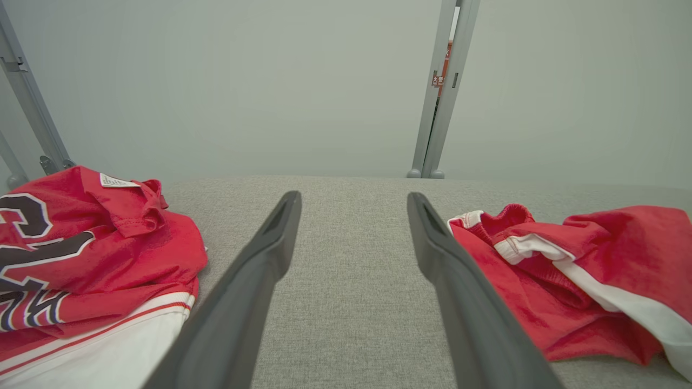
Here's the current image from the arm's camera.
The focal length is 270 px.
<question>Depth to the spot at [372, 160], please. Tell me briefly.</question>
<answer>Depth: 721 mm.</answer>
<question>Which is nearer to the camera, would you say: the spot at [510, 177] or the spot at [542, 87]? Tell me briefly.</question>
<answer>Should be the spot at [542, 87].</answer>
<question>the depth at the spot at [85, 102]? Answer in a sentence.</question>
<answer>The spot at [85, 102] sits about 629 mm away.</answer>
